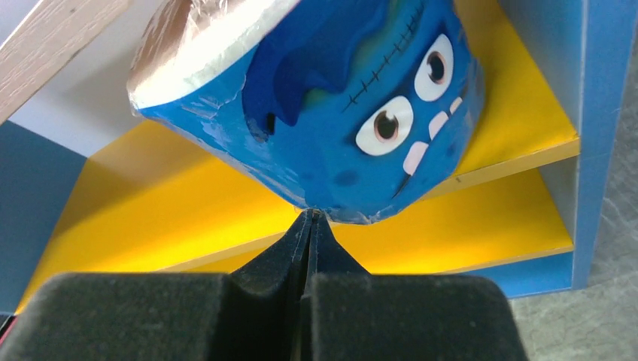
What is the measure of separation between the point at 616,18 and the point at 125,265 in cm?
31.0

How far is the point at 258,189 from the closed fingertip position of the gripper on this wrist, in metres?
0.071

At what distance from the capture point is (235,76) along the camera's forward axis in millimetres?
81

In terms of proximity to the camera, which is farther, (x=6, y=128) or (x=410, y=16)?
(x=6, y=128)

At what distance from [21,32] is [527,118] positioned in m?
0.169

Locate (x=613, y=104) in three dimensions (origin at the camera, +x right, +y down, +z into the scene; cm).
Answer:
(9.8, -2.5, 10.9)

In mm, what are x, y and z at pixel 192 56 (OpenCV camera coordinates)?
(-33, -30, 80)

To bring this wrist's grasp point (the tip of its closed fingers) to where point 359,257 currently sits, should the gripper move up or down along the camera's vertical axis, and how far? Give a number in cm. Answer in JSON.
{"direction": "down", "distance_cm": 5.3}

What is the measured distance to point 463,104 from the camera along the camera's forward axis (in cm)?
12.3

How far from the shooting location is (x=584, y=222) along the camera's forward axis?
186 mm

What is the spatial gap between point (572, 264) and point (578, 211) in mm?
106

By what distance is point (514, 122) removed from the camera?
0.136 meters

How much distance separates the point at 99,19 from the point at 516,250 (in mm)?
262

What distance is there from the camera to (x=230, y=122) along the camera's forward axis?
89 millimetres

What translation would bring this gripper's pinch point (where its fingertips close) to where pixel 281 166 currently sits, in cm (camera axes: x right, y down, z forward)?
(-0.8, -2.3, -4.6)

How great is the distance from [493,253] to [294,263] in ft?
0.671

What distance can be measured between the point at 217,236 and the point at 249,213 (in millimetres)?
27

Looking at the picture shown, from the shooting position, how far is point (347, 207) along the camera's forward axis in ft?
0.412

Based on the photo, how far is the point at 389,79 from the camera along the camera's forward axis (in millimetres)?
99

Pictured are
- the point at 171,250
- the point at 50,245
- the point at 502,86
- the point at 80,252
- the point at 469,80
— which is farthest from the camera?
the point at 50,245

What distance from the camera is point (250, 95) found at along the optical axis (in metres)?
0.085

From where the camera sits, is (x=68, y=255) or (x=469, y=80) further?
(x=68, y=255)

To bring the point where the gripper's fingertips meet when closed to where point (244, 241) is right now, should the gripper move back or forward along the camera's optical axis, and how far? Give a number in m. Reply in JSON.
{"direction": "forward", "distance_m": 0.044}

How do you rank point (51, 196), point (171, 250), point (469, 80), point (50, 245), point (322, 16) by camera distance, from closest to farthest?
point (322, 16) → point (469, 80) → point (171, 250) → point (50, 245) → point (51, 196)

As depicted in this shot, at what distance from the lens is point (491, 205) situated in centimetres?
25.6

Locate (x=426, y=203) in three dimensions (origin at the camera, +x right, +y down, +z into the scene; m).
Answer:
(0.089, 0.021, 0.286)

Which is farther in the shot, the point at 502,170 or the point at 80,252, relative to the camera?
the point at 80,252
